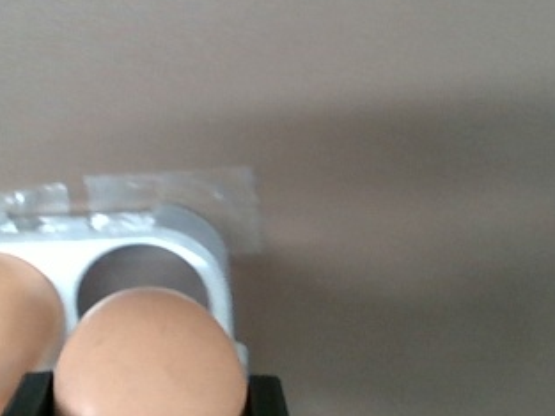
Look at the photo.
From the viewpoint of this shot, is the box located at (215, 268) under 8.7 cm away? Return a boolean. false
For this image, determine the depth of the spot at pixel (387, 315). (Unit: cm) about 24.5 cm
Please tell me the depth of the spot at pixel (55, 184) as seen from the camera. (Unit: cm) about 22.8 cm
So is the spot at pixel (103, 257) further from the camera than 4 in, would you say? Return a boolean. true
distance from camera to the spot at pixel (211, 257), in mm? about 209 mm
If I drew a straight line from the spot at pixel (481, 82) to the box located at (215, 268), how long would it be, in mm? about 104 mm
